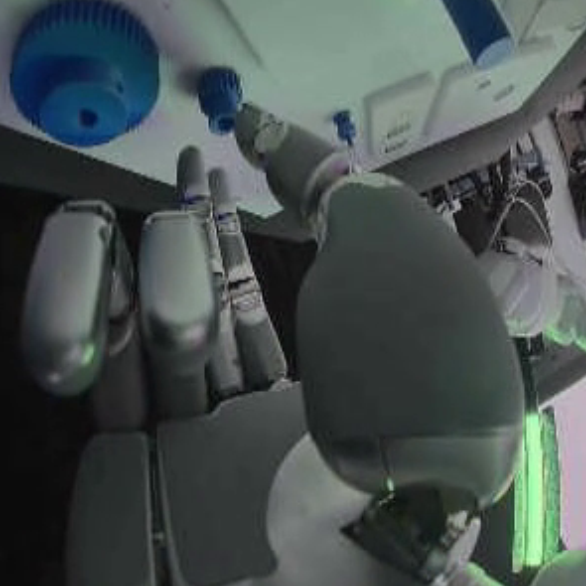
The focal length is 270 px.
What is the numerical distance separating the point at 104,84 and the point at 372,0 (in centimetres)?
10.8

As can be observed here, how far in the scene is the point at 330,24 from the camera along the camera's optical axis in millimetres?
90

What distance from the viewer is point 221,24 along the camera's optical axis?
0.079 meters

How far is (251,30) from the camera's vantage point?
8.3 cm

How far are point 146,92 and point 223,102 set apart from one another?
0.033 metres

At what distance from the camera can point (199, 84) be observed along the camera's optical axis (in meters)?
0.105

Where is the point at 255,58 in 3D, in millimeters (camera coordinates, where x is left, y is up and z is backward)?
(18, 86, -102)

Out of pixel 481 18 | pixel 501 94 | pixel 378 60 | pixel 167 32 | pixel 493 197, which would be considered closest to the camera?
pixel 481 18

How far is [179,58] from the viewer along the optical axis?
0.289 ft

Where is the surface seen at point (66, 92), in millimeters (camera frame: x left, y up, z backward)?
(75, 49, -58)

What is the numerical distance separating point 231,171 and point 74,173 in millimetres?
122

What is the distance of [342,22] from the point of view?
0.090 meters

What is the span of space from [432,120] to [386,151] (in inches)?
2.24

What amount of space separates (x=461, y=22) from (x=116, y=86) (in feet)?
0.401

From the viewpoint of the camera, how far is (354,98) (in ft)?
0.520

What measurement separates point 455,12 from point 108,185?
0.749ft

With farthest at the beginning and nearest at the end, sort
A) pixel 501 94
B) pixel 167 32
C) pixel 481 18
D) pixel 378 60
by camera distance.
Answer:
pixel 501 94
pixel 378 60
pixel 167 32
pixel 481 18

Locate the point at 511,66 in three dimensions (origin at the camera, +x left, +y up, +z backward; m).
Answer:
(-0.181, 0.137, -0.139)

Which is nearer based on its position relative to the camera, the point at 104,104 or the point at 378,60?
the point at 104,104

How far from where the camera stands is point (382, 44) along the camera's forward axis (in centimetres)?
10.9

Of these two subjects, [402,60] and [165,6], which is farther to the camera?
[402,60]

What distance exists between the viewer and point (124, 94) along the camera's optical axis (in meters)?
0.074

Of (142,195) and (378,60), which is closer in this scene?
(378,60)
